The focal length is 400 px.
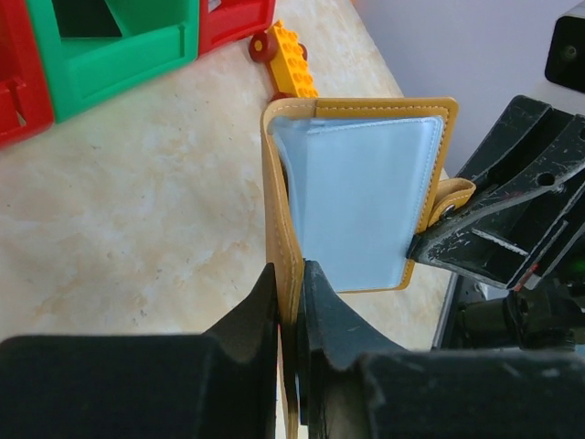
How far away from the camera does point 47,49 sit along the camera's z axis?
0.178 m

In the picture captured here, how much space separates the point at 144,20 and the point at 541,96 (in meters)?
0.264

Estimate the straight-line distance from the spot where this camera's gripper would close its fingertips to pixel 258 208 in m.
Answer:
0.184

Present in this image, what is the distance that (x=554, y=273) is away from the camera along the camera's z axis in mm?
322

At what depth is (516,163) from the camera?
0.721 feet

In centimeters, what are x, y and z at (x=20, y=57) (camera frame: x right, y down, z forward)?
(-11.7, -7.0, 16.9)

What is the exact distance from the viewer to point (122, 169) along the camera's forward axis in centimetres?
25.2

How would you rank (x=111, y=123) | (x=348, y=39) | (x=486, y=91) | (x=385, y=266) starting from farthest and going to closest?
(x=486, y=91), (x=348, y=39), (x=111, y=123), (x=385, y=266)

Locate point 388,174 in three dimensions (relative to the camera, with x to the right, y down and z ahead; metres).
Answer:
(0.038, -0.018, 0.159)

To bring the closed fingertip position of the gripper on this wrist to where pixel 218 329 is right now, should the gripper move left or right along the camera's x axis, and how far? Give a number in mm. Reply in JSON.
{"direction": "left", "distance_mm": 17}

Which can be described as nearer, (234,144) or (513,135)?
(513,135)

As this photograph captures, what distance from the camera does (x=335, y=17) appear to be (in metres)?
0.560

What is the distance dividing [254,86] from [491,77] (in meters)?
0.463

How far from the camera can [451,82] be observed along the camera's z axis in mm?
674

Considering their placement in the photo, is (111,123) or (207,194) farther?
(207,194)

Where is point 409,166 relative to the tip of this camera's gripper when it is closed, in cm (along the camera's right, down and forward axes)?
(4.6, -4.0, 0.9)

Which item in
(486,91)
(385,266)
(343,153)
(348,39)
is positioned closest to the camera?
(343,153)

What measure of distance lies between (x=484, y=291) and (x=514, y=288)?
0.399 m

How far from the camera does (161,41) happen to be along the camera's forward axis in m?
0.249

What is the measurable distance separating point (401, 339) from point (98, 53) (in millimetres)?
214

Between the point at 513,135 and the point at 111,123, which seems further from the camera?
the point at 111,123

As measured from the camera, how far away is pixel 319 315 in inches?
3.66

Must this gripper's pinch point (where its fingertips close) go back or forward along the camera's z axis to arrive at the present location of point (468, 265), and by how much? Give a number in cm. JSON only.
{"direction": "forward", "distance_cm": 6.2}

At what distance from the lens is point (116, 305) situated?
22.4 centimetres

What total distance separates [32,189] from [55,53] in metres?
0.074

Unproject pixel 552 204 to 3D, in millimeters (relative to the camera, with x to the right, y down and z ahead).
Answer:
(135, -8, 202)

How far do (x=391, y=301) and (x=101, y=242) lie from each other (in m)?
0.310
